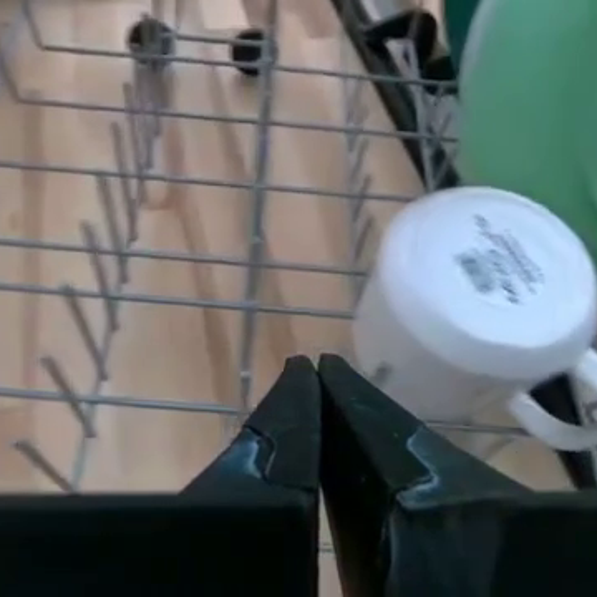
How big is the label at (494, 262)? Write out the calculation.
Actual span ≈ 3.7 cm
Opposite edges: (474, 237), (525, 301)
Apparent span = √((525 - 474)² + (301 - 237)²) = 82 px
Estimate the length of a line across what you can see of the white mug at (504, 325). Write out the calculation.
Actual span ≈ 10.4 cm
Opposite edges: (486, 409), (532, 201)
Apparent span = √((532 - 486)² + (409 - 201)²) = 213 px
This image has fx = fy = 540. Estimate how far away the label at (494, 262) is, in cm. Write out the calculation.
Depth = focal length × actual span / apparent span = 540 × 3.7 / 82 = 24.4 cm
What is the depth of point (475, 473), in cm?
6.2
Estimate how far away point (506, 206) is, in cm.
26.4
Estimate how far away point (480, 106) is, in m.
0.275
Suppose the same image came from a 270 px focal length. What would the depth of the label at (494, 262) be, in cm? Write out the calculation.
Depth = focal length × actual span / apparent span = 270 × 3.7 / 82 = 12.2 cm
